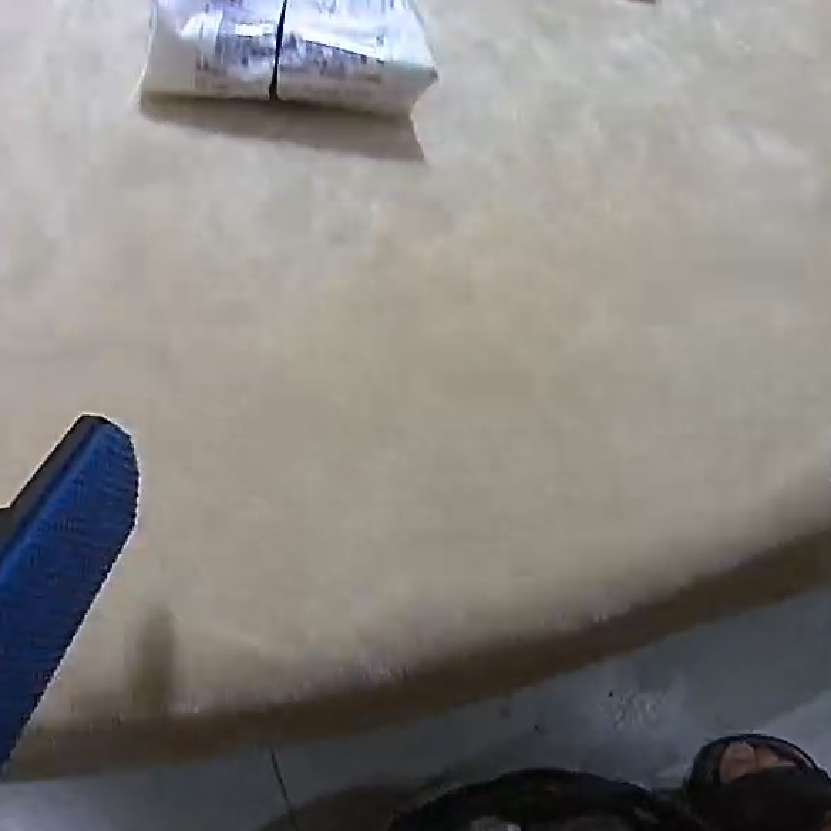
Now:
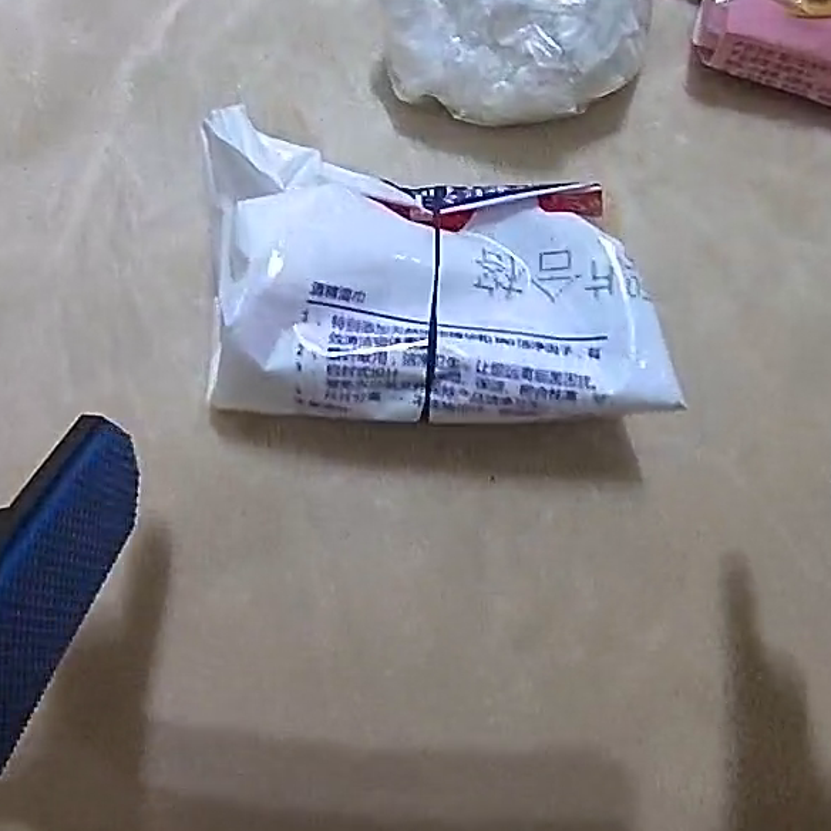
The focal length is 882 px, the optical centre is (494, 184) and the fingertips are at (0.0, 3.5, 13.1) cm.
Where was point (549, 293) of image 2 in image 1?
[354, 9]
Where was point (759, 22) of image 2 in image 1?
out of view
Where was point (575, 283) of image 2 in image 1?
[371, 5]
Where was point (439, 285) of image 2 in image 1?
out of view
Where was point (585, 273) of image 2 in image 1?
[377, 0]
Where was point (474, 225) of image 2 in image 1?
out of view
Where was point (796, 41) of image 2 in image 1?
out of view
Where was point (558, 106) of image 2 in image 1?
out of view
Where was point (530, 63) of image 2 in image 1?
out of view
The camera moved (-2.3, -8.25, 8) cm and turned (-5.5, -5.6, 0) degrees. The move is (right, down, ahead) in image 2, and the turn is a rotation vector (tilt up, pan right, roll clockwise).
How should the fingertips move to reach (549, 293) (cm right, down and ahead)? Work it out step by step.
In image 1: (354, 9)
Lens distortion: small
Without the rotation = (354, 9) rotated by (5.5, 5.6, 0) degrees = (439, -79)
Shift in y = -79 - 293 = -372 px
Pixels from centre = -79 - 184 = -263 px
Depth = (focal length × move down - pixels from centre × move ahead) / shift = (882 × (-8.25) - (-263) × 8) / (-372) = (-7276.5 - (-2104)) / (-372) = -5172.5 / (-372) = 13.9 cm
Right of the camera = (x - centre x) × depth / focal length = (549 - 494) × 13.9 / 882 = 0.9 cm
Down from the camera = (y - centre y) × depth / focal length = (293 - 184) × 13.9 / 882 = 1.7 cm
Offset = (right, down, depth) - fingertips = (0.9, 1.7, 13.9) - (0.0, 3.5, 13.1) = (0.9, -1.8, 0.8) cm
Between the fingers? maybe
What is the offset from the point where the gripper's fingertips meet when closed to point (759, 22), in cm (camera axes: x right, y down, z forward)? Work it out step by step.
In image 1: out of view, so can't triangulate
Depth ≈ 19.0 cm
Right of the camera ≈ 5.9 cm
Down from the camera ≈ -3.6 cm
Offset = (right, down, depth) - fingertips = (5.9, -3.6, 19.0) - (0.0, 3.5, 13.1) = (5.9, -7.1, 5.9) cm
Between the fingers? no
